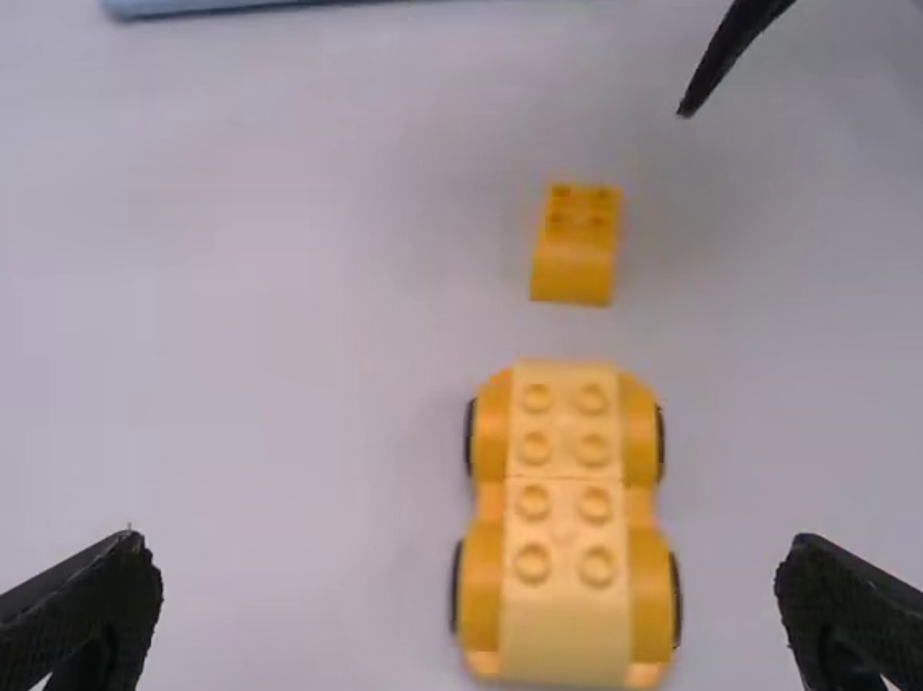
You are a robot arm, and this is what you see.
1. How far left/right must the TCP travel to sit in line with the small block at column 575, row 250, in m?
right by 0.043 m
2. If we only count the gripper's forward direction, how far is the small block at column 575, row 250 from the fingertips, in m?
0.165 m
